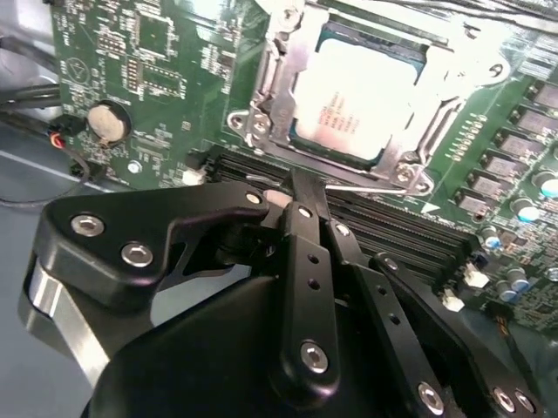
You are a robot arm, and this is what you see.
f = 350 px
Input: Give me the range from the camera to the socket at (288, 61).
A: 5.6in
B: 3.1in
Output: A
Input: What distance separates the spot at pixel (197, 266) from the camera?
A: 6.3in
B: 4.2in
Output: B
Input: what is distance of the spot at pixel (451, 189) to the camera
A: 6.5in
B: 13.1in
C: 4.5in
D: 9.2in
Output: A
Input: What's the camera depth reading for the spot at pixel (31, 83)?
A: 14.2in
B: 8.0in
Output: B
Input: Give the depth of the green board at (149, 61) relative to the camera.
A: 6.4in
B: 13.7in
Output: A
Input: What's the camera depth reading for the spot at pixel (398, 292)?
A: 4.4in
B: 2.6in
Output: A
